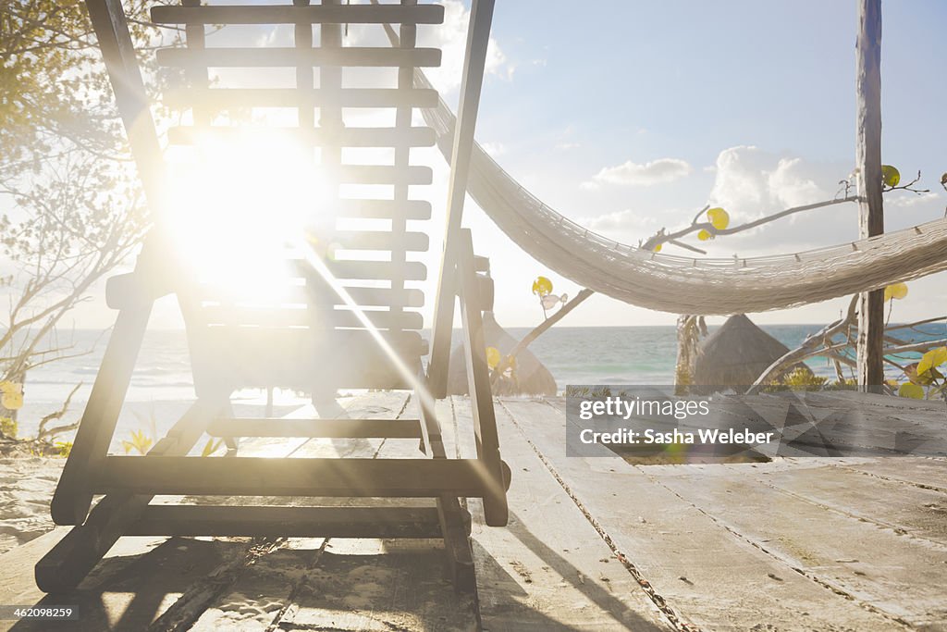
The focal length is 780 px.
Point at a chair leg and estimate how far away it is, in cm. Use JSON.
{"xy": [482, 391], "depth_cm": 120.1}
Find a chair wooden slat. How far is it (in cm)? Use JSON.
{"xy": [292, 477], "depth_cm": 114.6}
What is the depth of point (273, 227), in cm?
150.6
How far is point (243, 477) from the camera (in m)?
1.142
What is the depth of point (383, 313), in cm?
150.9
